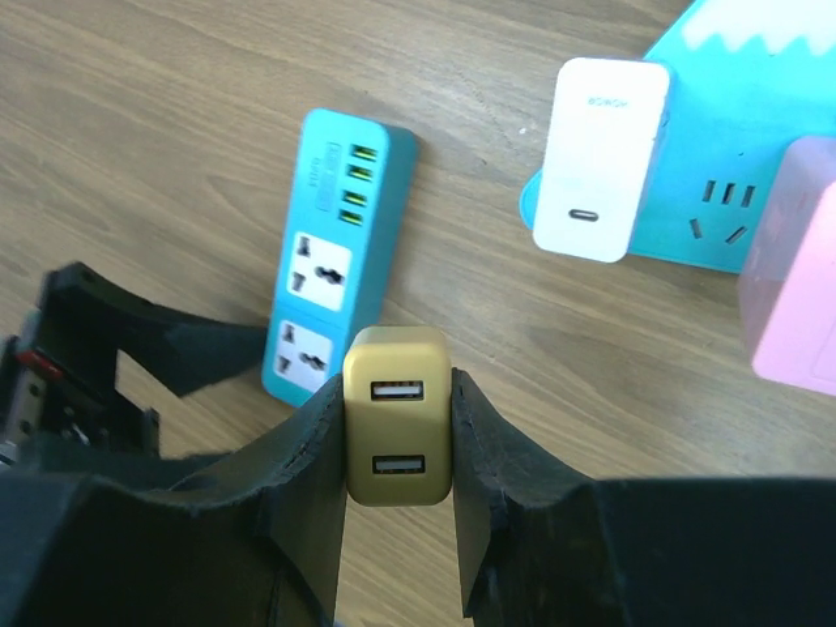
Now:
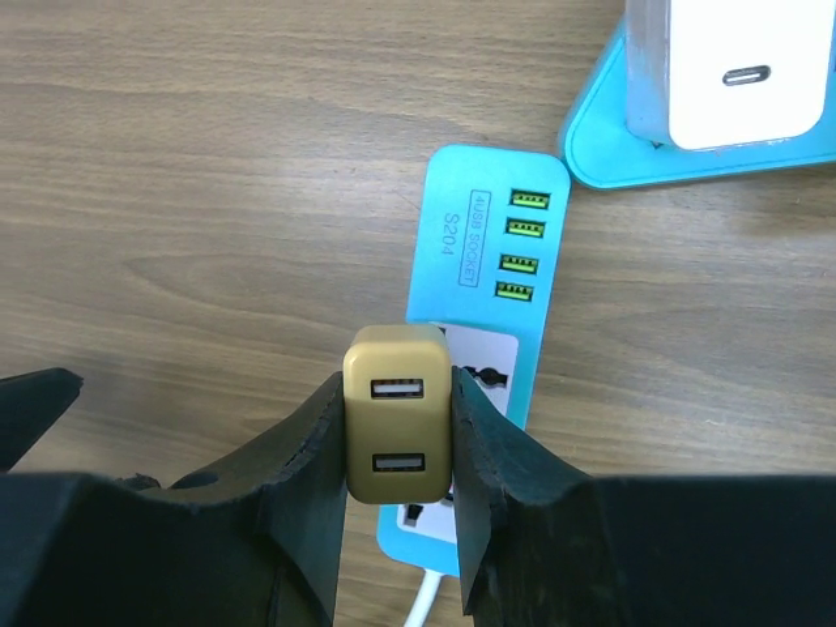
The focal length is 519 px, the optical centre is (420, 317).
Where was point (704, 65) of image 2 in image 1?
[561, 200]
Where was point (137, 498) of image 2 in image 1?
on the gripper
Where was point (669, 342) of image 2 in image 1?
[575, 359]
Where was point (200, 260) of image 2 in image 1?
[260, 191]
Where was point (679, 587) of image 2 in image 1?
on the gripper
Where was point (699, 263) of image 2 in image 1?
[614, 307]
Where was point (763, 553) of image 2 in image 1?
on the gripper
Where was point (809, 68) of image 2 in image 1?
[621, 224]
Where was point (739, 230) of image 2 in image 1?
[651, 292]
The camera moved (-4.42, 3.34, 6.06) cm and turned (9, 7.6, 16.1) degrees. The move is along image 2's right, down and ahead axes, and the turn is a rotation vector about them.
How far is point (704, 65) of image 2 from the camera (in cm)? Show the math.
Same point in image 1: (561, 200)
Lens distortion: small
Without the rotation = (561, 200) rotated by (-9, -7.6, -16.1) degrees = (463, 261)
Disparity in x = 463 − 704 = -241 px
Pixels from centre = 463 − 420 = 43 px
Depth = (focal length × move right − pixels from centre × move ahead) ÷ disparity = (519 × (-4.42) − 43 × 6.06) ÷ (-241) = (-2293.98 − 260.58) ÷ (-241) = -2554.56 ÷ (-241) = 10.6 cm
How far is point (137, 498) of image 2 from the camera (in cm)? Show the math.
Same point in image 1: it moves with the camera, so can't triangulate
Depth ≈ 3.4 cm
